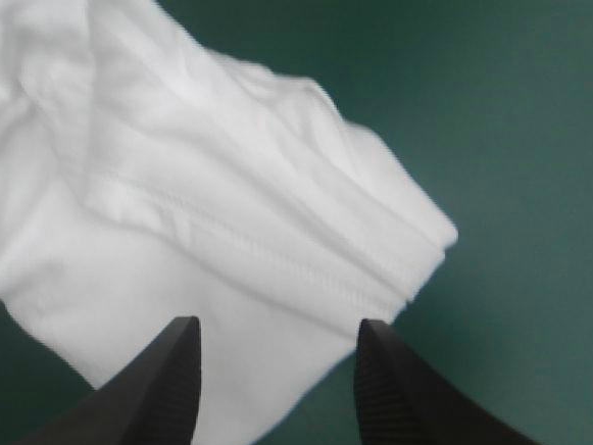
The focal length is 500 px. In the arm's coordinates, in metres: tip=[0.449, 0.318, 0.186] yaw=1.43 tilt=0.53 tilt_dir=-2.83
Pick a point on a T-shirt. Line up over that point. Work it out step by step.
T-shirt: at (183, 214)
Going straight down, the gripper lands at: (325, 325)
Gap right in the image ≈ -0.062 m
Gap up in the image ≈ 0.045 m
Image right, in the arm's axes = (cos(yaw), sin(yaw)) = (cos(1.43), sin(1.43)) = (0.140, 0.990)
Image up, in the arm's axes = (-sin(yaw), cos(yaw)) = (-0.990, 0.140)
Move = gap right × image right + gap up × image up = -0.062 × (0.140, 0.990) + 0.045 × (-0.990, 0.140) = (-0.053, -0.055) m
New position = tip + move = (0.449, 0.318) + (-0.053, -0.055) = (0.396, 0.263) m
Length of the move = √((-0.053)² + (-0.055)²) = 0.076 m
Lined up before moving (within 0.02 m)? 0.076 ≥ 0.02, so no
